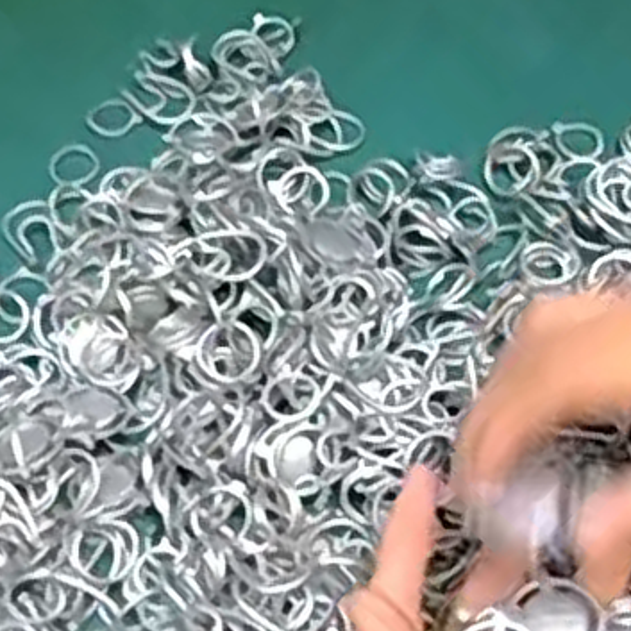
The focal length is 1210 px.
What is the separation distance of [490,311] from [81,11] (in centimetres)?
25.2

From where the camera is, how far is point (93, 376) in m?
0.437

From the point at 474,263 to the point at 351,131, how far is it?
0.289ft

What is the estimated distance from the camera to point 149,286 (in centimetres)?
44.5

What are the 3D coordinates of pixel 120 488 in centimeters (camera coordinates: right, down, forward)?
(-6.5, 5.8, 41.7)

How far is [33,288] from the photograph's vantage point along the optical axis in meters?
0.465

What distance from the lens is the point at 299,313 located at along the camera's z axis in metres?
0.442

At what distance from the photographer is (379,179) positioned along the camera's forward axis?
48.7 centimetres

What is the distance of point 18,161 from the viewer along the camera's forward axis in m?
0.506

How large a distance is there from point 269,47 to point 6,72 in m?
0.117

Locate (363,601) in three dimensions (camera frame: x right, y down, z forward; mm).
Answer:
(11, 66, 281)

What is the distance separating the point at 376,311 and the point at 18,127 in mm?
183

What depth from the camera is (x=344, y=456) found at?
41.1 cm

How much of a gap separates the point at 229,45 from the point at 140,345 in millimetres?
156

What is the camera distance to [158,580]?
0.401 m

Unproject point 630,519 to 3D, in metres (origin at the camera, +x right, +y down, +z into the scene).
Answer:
(0.079, 0.051, 0.302)

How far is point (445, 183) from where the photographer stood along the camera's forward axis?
48.6 cm
